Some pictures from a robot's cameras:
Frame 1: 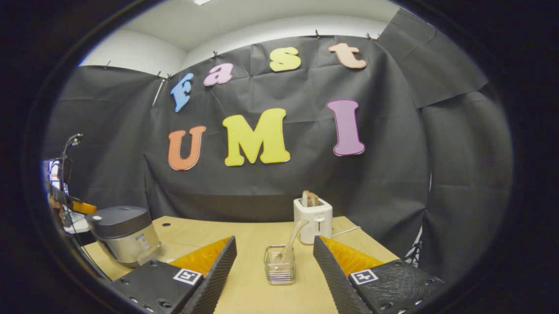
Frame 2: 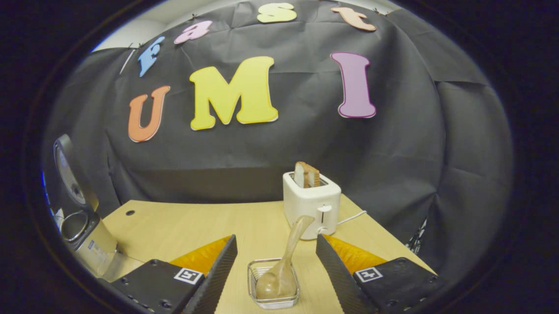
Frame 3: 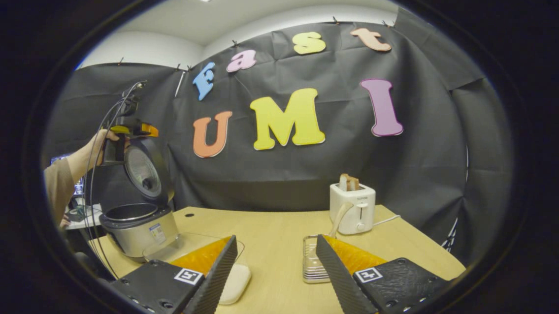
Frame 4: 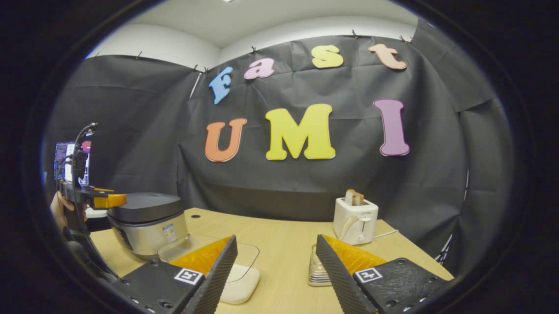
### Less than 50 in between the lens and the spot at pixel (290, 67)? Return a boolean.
true

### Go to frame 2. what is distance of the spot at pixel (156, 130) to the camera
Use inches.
about 23 in

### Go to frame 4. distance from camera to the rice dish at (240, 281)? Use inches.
about 9 in

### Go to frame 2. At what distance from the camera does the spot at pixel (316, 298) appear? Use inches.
about 7 in

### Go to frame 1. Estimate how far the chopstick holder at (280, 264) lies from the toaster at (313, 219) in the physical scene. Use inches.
about 10 in

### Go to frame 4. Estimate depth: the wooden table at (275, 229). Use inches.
about 25 in

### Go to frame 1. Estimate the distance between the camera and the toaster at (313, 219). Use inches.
about 19 in

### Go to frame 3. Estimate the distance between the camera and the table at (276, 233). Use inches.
about 20 in

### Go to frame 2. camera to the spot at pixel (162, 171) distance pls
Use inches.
about 23 in

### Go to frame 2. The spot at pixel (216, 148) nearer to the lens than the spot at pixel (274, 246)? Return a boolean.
false

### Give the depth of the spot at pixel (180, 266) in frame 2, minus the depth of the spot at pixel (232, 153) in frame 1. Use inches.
-30 in

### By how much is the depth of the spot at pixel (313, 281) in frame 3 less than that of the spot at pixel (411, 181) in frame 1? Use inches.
15 in

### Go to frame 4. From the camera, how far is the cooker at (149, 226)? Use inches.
about 10 in

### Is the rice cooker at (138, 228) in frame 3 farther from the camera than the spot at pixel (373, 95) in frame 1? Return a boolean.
false

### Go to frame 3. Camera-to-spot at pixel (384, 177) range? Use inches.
about 24 in

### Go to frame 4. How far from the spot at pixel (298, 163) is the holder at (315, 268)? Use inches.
about 22 in

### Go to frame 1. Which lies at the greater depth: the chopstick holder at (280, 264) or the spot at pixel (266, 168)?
the spot at pixel (266, 168)

